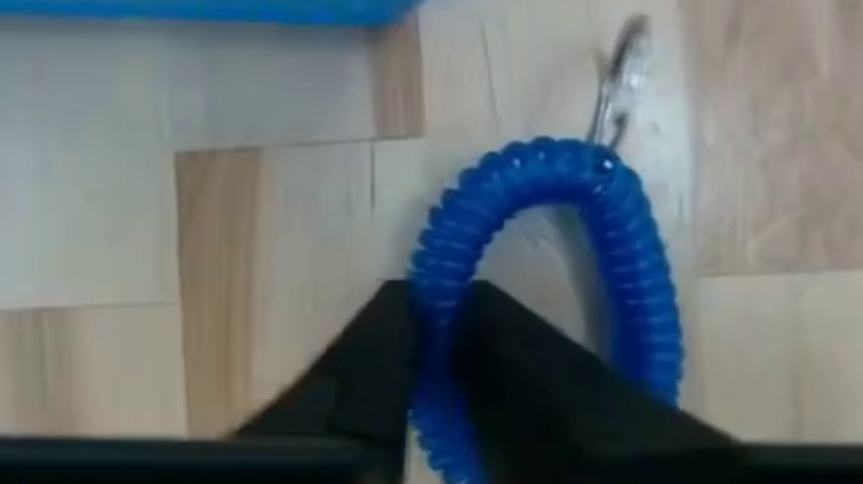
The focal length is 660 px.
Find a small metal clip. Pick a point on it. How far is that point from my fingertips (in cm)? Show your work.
Where the fingertips would meet: pixel (441, 306), depth ≈ 10.9 cm
Small metal clip: pixel (620, 71), depth ≈ 10.1 cm
Ahead = object depth - fingertip depth = 10.1 - 10.9 = -0.8 cm
Right of the fingertips ≈ 2.7 cm
Down from the fingertips ≈ -3.7 cm
Distance = sqrt(ahead^2 + right^2 + down^2) = sqrt((-0.8)^2 + 2.7^2 + (-3.7)^2) = 4.6 cm
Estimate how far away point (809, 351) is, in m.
0.10
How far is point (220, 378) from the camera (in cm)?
10.5
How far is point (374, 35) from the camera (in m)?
0.10
